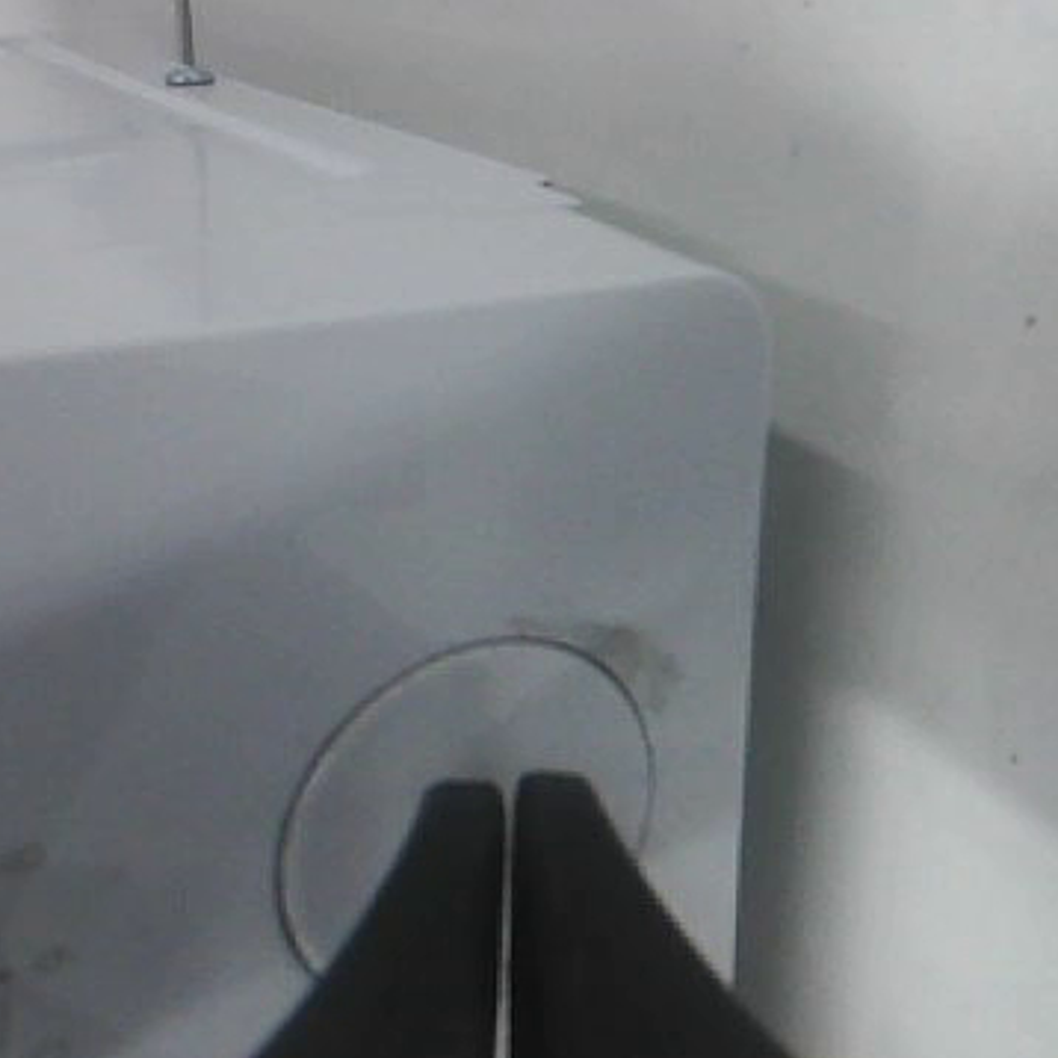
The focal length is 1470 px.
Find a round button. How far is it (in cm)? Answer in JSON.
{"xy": [500, 707], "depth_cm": 12.3}
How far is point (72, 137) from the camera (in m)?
0.193
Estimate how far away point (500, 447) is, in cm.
11.6
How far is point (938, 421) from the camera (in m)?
0.132
